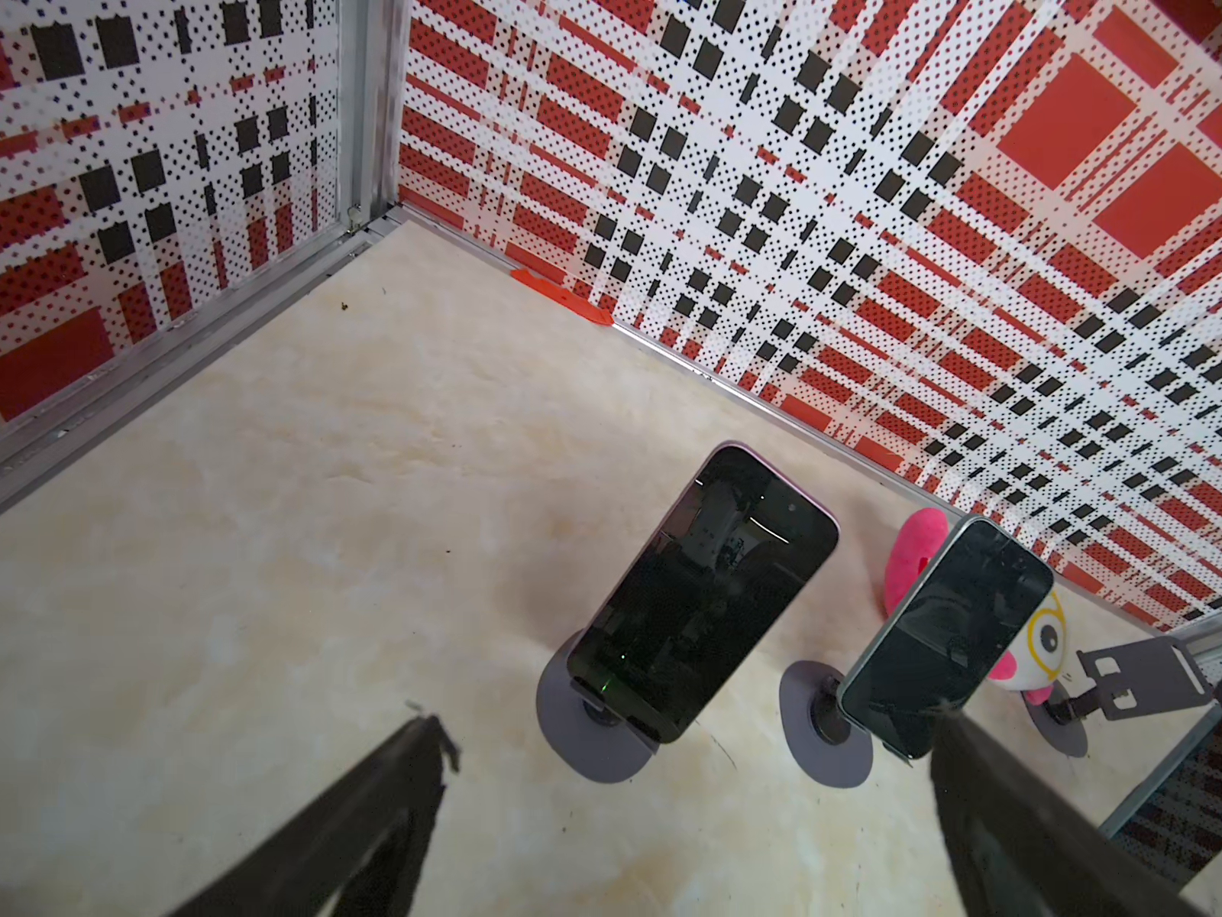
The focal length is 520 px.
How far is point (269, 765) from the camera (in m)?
0.239
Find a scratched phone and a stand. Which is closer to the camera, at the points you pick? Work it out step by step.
Scratched phone: pixel (745, 536), depth ≈ 24.1 cm
Stand: pixel (593, 740), depth ≈ 30.9 cm
Compare the depths: 24.1 < 30.9
Answer: scratched phone
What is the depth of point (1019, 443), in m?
0.639
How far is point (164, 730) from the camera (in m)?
0.230
